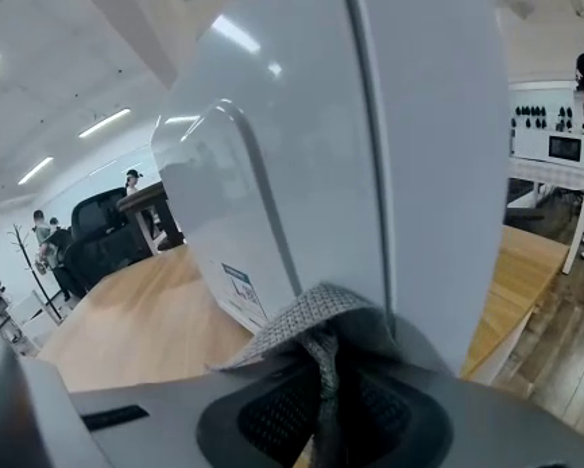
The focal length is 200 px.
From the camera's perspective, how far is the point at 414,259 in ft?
0.207

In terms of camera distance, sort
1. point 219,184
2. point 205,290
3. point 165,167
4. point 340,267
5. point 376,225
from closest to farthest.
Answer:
point 376,225
point 340,267
point 219,184
point 165,167
point 205,290

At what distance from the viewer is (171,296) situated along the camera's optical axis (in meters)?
0.422

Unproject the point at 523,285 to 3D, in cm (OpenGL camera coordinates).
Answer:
(29.2, -6.0, -15.4)

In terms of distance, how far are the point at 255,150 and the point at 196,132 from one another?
3.23 inches

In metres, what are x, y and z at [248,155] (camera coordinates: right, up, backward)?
(-0.018, 0.032, -0.083)

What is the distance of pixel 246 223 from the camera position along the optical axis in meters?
0.109

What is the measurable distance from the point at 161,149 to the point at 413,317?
0.832 feet

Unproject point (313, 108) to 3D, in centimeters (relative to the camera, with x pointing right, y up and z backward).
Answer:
(0.5, 3.6, -5.5)

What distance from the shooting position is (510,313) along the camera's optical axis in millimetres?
135

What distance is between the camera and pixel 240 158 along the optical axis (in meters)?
0.088

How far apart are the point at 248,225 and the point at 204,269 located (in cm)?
16.5

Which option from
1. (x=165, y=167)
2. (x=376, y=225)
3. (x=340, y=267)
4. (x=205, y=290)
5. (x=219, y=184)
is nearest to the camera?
(x=376, y=225)

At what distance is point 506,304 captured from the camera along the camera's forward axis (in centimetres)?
14.7

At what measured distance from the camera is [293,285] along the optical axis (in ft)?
0.338

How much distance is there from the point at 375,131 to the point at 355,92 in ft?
0.036

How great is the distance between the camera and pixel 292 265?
0.310 ft

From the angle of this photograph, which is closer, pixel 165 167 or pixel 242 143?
pixel 242 143

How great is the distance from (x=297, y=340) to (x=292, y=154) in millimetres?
79

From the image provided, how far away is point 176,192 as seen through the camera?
0.202 metres

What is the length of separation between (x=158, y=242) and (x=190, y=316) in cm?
82.8

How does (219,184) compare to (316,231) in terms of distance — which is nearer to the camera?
(316,231)

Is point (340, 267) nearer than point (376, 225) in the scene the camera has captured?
No
